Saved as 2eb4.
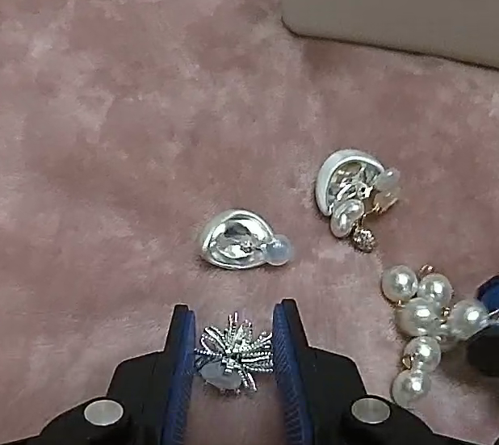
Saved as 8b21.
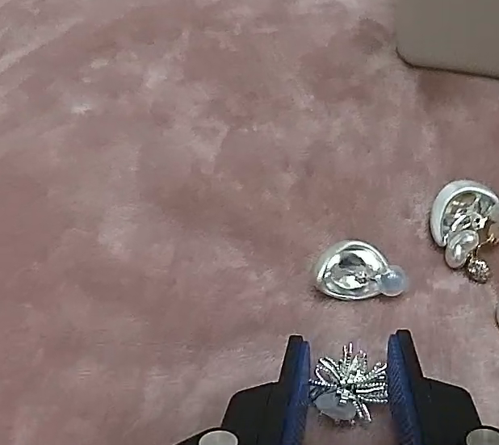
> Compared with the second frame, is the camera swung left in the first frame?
no
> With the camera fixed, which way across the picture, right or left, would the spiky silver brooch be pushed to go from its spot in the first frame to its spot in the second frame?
right
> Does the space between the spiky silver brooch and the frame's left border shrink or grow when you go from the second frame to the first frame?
shrink
